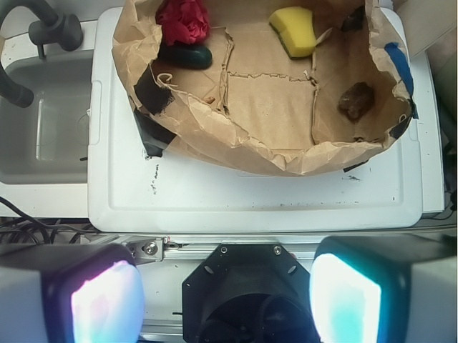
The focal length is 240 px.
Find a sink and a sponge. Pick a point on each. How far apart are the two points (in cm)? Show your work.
Sink: at (44, 122), depth: about 38.2 cm
Sponge: at (293, 30), depth: about 25.8 cm
Gap across the image: about 38.8 cm
Depth gap = 38.2 - 25.8 = 12.4 cm
Distance = sqrt(gap across the image^2 + depth gap^2) = sqrt(38.8^2 + 12.4^2) = 40.7 cm
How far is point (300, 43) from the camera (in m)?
0.258
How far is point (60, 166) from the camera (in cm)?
37.2
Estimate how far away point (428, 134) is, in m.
0.276
